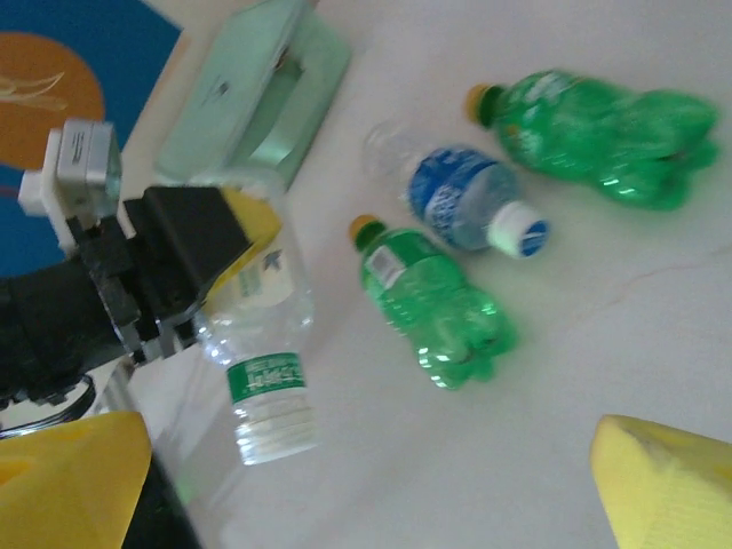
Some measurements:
the blue-label bottle at (462, 199) ahead of fingertips along the approach axis (cm)	20
the green bottle at (436, 303) depth from viewpoint (cm)	26
lateral correction for the green bottle at (436, 303)	right
sideways move to the blue-label bottle at (462, 199) (cm; positive means left)	-6
